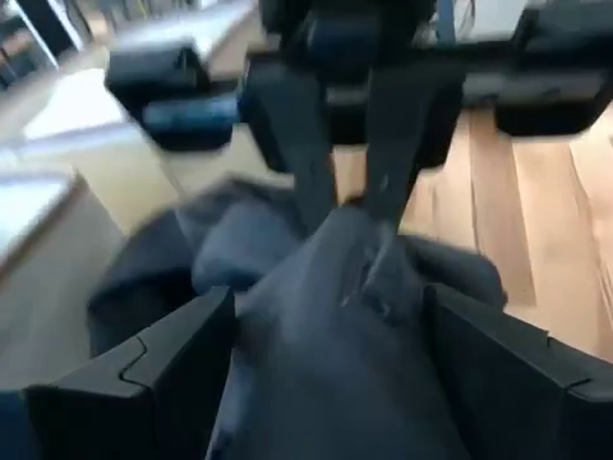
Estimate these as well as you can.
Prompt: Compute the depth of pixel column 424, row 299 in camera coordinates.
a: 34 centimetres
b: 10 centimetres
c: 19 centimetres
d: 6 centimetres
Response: b

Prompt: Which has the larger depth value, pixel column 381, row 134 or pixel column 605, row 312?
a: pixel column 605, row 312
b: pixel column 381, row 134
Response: a

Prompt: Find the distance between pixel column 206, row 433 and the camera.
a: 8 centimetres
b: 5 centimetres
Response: a

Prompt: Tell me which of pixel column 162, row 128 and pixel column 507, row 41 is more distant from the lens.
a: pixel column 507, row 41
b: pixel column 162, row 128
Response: b

